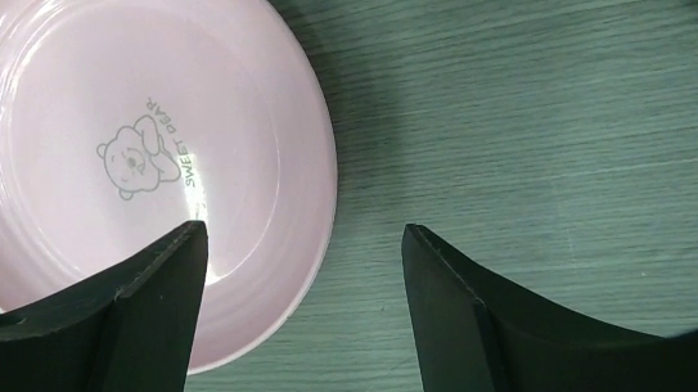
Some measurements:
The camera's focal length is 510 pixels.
The lateral move that lines the hand up with the pink plate seen at 117,91 is 0.086 meters left.
